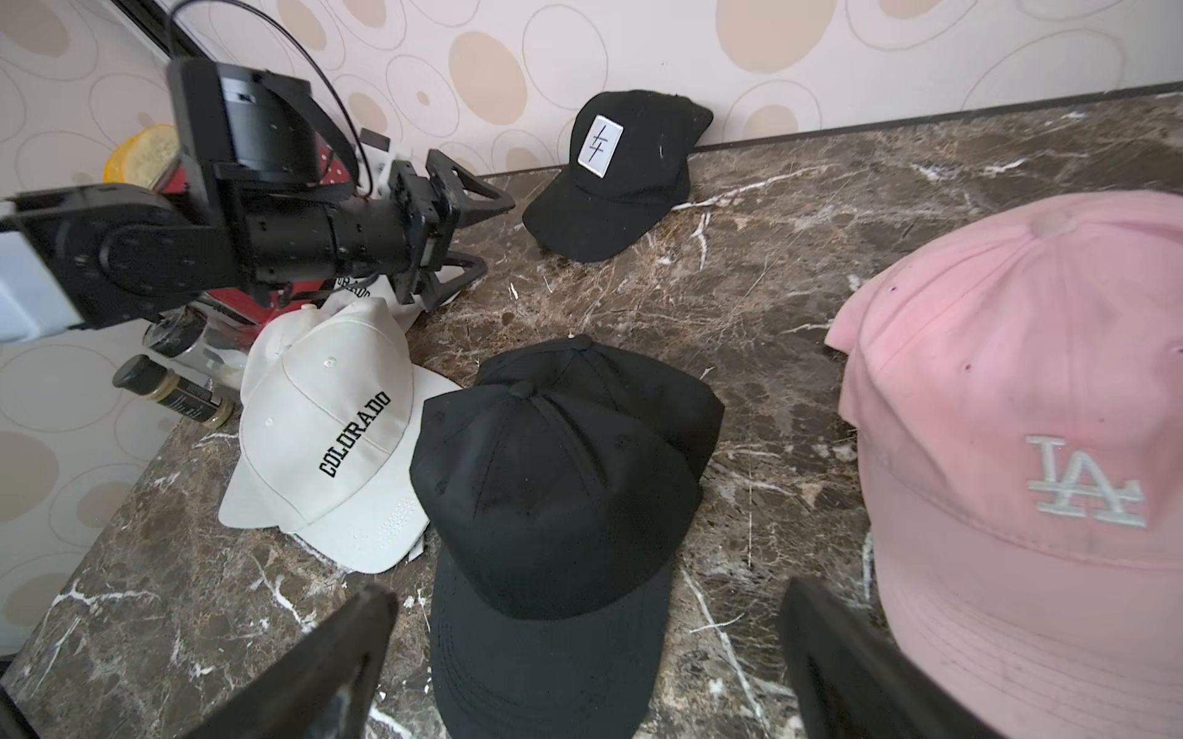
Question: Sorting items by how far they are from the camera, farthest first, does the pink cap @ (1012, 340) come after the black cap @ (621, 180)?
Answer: yes

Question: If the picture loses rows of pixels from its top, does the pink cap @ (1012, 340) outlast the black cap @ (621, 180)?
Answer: yes

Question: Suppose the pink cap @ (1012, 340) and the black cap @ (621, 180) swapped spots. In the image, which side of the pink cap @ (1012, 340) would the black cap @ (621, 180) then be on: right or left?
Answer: right

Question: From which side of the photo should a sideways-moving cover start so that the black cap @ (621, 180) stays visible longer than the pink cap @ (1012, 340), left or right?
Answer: right

